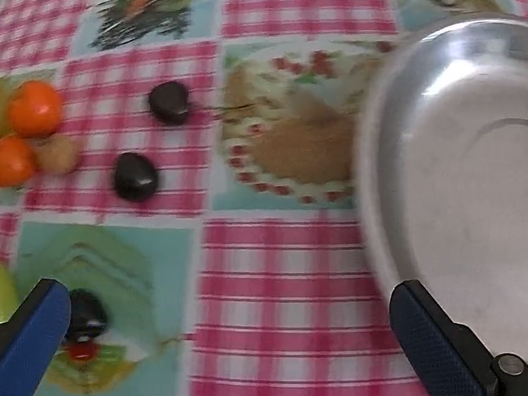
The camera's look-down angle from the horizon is 69°.
